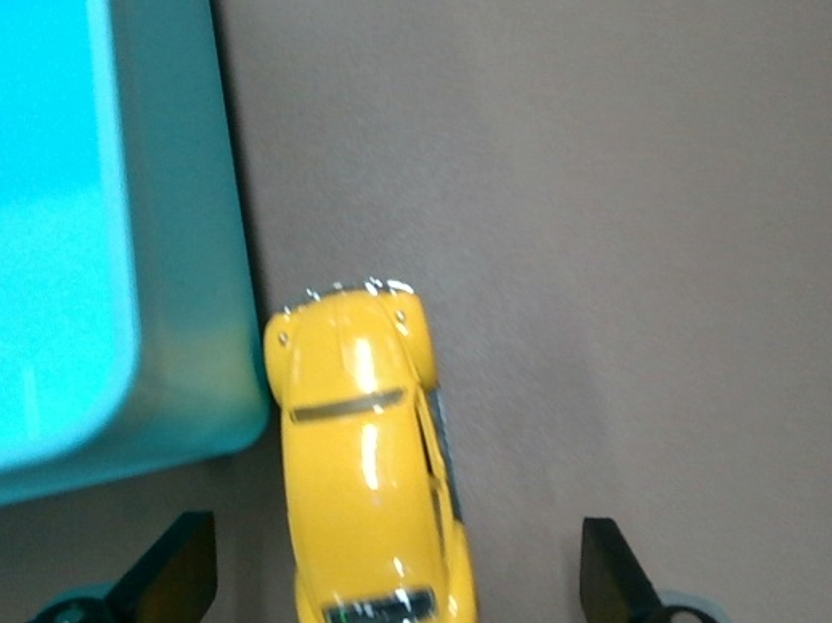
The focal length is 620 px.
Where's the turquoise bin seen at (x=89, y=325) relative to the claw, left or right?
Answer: left
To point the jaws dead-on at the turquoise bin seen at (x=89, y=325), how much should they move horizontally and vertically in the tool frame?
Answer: 102 mm left, then 56 mm up
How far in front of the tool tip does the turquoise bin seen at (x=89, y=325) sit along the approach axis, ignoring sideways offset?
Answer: 39 mm
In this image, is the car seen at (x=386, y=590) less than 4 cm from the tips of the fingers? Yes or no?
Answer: yes
